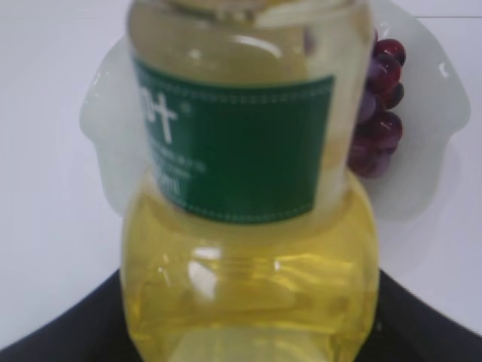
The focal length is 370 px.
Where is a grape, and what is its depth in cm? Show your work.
Pixel: (385, 69)
Edge pixels: (368, 72), (400, 76)
Size in pixels = √((400 - 368)² + (76 - 72)²) = 32 px
True size ≈ 1.6 cm
Depth = focal length × true size / size in pixels = 370 × 1.6 / 32 = 18.5 cm
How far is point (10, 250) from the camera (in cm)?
23.5
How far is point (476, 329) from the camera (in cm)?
18.7
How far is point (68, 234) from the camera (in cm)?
23.6
